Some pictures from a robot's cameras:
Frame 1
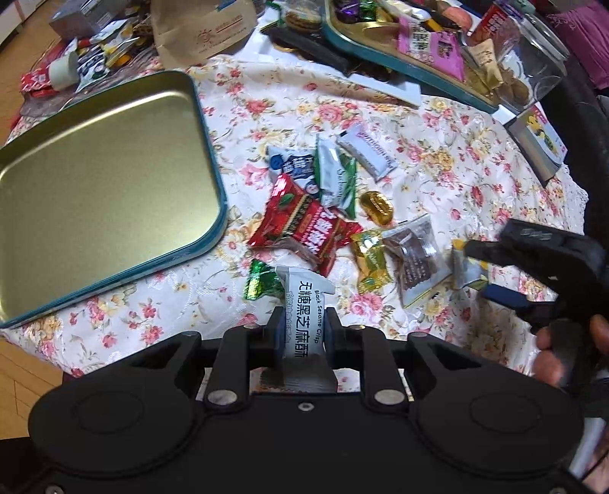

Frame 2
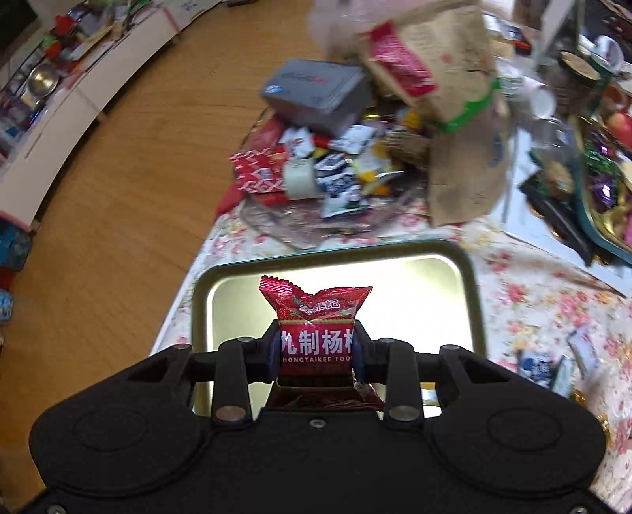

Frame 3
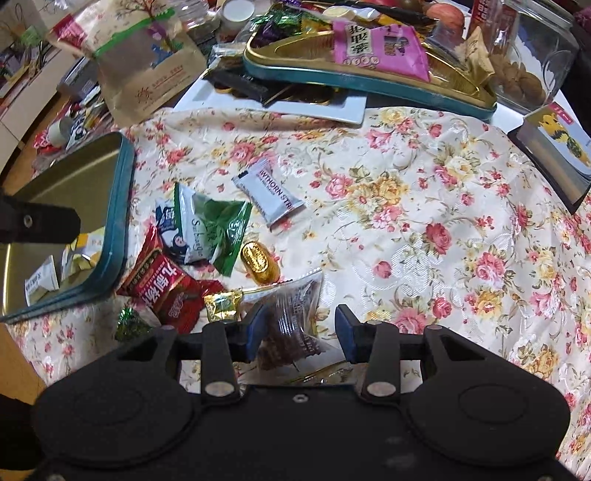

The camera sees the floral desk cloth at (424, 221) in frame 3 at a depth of 20.4 cm.
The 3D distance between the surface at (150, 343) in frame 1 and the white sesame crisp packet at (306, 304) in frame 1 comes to 14.9 cm.
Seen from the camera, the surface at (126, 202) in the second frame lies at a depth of 87.1 cm.
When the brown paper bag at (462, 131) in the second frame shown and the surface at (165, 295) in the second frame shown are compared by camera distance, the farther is the surface at (165, 295) in the second frame shown.
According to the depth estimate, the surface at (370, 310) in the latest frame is 18.1 cm from the camera.
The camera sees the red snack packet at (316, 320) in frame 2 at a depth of 12.8 cm.
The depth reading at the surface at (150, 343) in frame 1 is 19.5 cm.
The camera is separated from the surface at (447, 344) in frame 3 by 7.6 cm.
